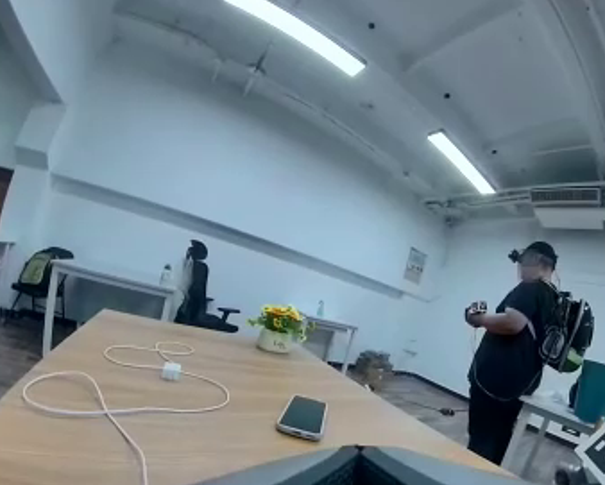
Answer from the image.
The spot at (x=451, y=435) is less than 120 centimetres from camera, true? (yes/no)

no

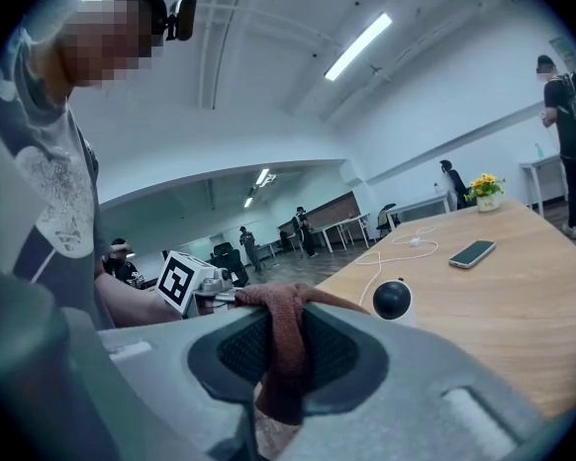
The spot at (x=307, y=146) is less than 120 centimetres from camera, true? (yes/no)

no

